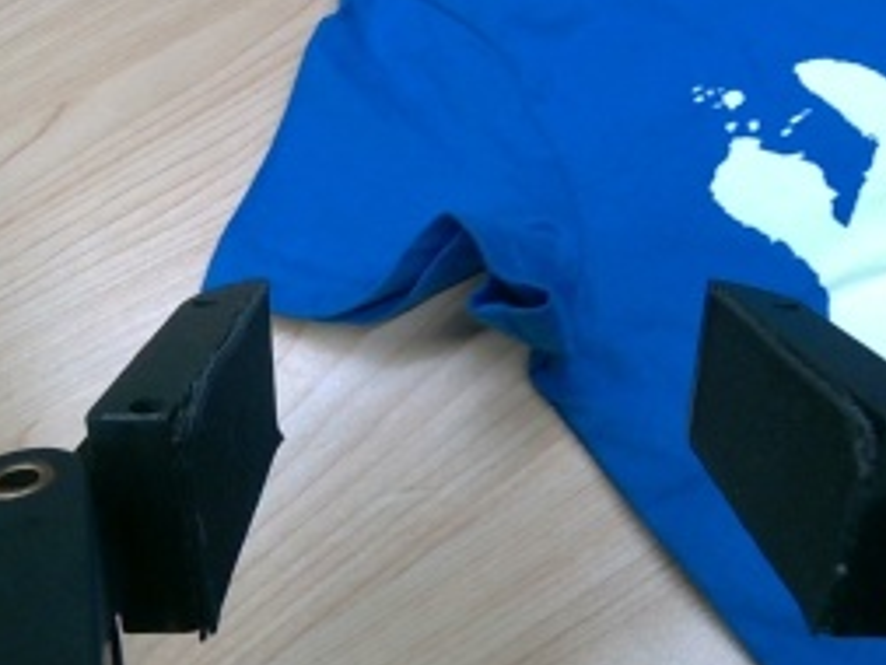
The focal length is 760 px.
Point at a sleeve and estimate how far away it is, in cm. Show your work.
Location: (404, 201)
Endpoints: (282, 123), (568, 254)
Span in the image = sqrt((568 - 282)^2 + (254 - 123)^2) = 315 px
Physical span: about 9.5 cm
Depth = focal length * physical span / span in the image = 760 * 9.5 / 315 = 22.9 cm
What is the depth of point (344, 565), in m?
0.18
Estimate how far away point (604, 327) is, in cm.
20.0
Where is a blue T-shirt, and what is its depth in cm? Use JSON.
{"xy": [824, 106], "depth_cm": 22.2}
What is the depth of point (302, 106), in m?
0.23
